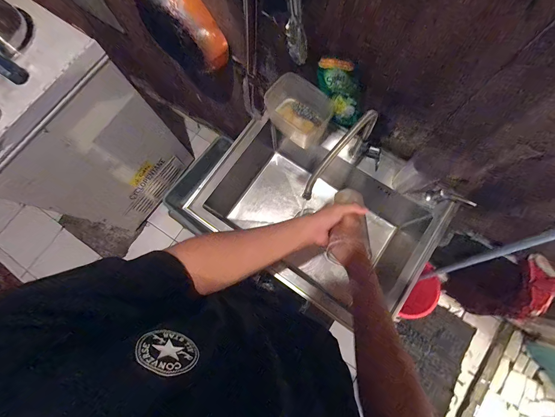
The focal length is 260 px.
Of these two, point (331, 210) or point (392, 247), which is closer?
point (331, 210)

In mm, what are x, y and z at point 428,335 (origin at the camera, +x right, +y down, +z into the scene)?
(739, 620, 1264)

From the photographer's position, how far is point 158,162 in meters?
1.223

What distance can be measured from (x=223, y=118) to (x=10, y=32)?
90.2cm

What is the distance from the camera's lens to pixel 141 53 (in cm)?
125.3

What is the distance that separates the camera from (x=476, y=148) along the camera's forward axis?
568 millimetres

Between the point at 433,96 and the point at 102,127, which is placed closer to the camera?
the point at 433,96

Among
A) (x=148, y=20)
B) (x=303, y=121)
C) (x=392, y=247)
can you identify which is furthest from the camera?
(x=148, y=20)

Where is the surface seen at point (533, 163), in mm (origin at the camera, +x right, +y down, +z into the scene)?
(516, -91, 523)

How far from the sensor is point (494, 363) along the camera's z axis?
4.009 ft

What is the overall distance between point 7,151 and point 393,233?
1.163 metres

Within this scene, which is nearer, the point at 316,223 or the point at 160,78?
the point at 316,223

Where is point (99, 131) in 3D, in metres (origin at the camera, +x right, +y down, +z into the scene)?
(-0.616, -0.266, 0.891)

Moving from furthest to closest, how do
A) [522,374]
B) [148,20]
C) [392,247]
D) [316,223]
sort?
[522,374]
[148,20]
[392,247]
[316,223]

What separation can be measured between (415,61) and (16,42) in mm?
1033

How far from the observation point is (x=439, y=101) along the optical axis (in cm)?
52.8

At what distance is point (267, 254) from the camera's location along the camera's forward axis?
434 millimetres

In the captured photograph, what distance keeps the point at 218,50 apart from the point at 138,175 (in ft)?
2.286

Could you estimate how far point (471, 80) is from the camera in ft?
1.485

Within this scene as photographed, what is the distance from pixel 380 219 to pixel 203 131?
112.6cm

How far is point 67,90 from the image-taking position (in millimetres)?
728

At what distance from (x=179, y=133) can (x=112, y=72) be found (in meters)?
0.795

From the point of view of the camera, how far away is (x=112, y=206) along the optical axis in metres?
1.204
